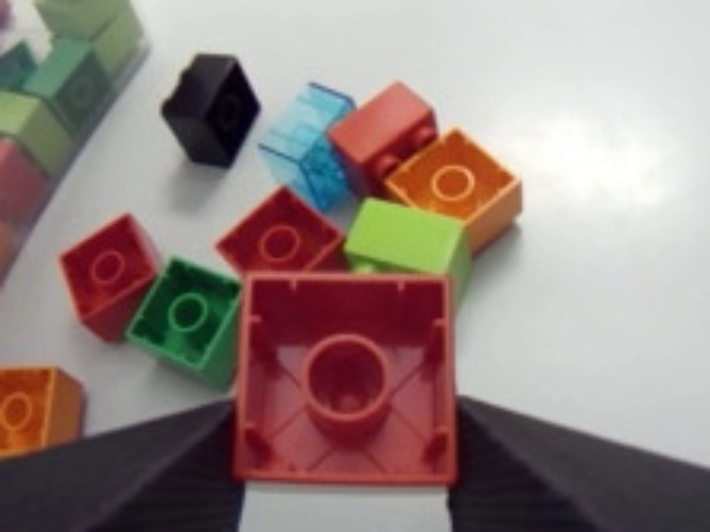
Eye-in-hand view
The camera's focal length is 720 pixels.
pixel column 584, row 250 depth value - 9.0 inches
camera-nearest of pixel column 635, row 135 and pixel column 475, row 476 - pixel column 475, row 476
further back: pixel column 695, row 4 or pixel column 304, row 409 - pixel column 695, row 4
